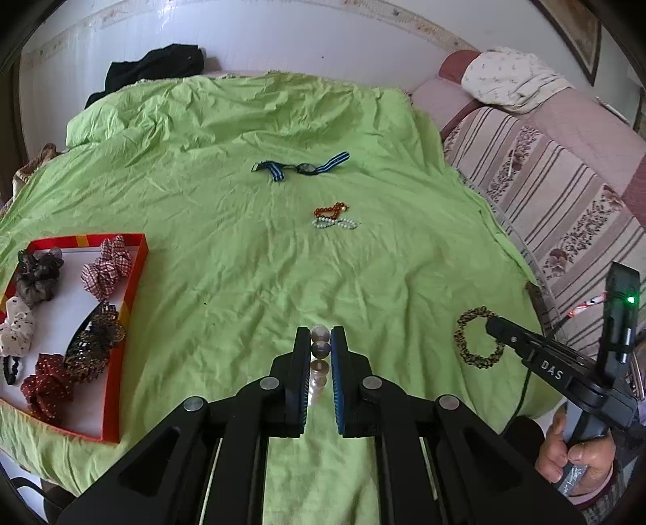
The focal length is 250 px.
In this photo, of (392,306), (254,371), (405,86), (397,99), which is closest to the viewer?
(254,371)

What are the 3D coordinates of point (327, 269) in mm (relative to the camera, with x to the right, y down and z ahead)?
(7, -1, 335)

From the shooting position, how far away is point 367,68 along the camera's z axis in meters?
0.69

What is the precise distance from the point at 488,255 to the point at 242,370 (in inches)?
19.23

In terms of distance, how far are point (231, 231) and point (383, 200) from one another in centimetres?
30.4

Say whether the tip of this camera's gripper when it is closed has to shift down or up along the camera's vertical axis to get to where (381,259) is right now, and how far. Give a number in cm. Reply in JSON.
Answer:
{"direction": "up", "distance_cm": 5.2}

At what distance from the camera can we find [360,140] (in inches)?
22.24

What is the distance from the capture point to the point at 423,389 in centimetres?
23.3

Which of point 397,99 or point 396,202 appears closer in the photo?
point 396,202

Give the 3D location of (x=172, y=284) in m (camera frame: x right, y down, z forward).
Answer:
(-0.181, 0.017, 0.262)

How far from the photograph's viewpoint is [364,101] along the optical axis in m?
0.56

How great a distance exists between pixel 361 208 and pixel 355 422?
1.387 feet

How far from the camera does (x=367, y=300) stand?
311mm

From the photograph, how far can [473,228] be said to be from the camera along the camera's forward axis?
0.47 m

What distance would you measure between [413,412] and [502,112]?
777mm

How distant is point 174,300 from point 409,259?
1.111 ft

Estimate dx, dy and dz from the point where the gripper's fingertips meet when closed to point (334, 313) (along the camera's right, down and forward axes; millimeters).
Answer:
(15, 16, 157)

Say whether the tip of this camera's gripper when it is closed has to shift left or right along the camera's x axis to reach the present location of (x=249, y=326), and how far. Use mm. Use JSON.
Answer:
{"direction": "left", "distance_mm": 77}

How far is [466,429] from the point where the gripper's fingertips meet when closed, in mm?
90

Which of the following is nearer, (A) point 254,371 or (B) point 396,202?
(A) point 254,371

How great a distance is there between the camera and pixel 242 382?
20.9 centimetres

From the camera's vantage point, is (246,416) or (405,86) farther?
(405,86)

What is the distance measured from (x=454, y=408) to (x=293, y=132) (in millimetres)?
601

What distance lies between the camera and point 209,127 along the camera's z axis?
47.1 centimetres

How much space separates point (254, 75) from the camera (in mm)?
472

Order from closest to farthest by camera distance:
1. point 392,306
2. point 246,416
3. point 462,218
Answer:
point 246,416, point 392,306, point 462,218

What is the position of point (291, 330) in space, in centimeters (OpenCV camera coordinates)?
(-3.3, 6.5, 26.3)
